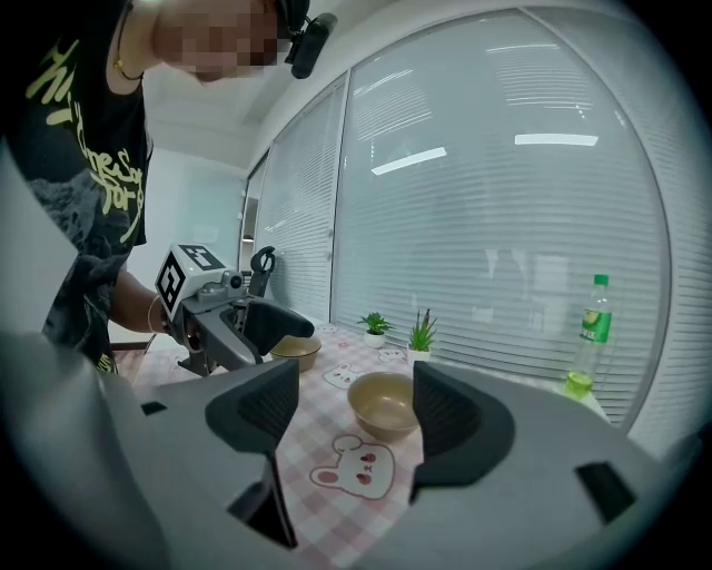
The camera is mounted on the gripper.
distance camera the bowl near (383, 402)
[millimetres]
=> 237 mm
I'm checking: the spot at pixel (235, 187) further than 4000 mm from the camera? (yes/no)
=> No
